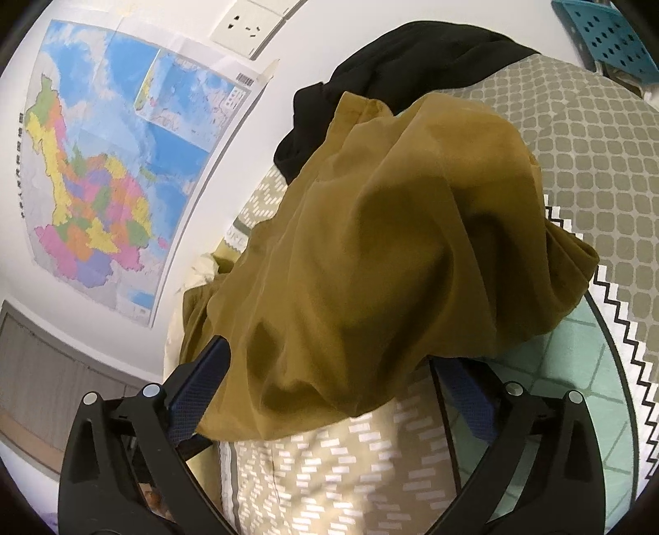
bed (x, y): (330, 473)
point (171, 120) depth estimate: 12.8 inches
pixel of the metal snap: not in this picture
